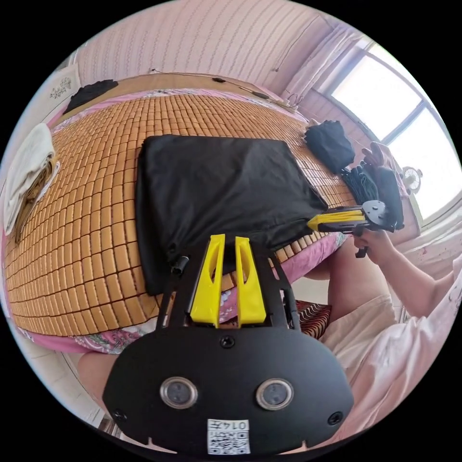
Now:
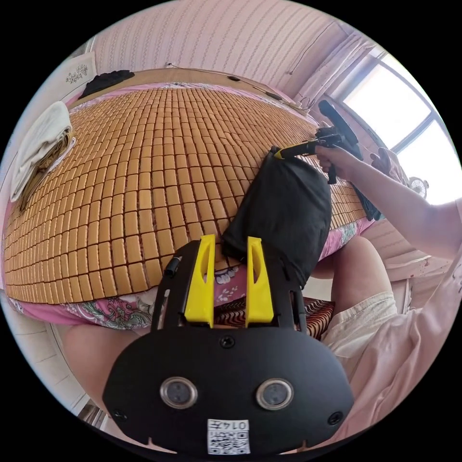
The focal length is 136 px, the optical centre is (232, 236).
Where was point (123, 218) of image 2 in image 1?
[114, 254]
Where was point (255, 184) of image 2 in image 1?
moved
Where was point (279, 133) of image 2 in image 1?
[267, 136]
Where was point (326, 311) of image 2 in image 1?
[322, 316]
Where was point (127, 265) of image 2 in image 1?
[124, 300]
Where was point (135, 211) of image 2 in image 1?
[125, 245]
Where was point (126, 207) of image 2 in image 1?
[115, 240]
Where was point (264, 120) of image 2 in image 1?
[251, 123]
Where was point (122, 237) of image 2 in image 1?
[116, 272]
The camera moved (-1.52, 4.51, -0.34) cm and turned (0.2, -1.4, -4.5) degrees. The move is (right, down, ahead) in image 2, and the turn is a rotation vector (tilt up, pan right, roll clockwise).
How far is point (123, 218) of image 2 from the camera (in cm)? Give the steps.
In image 1: (114, 254)
Lens distortion: too large to triangulate
Estimated depth: about 19.6 cm
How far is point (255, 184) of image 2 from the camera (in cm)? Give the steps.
In image 1: it moved, so can't triangulate
Estimated depth: about 30.8 cm
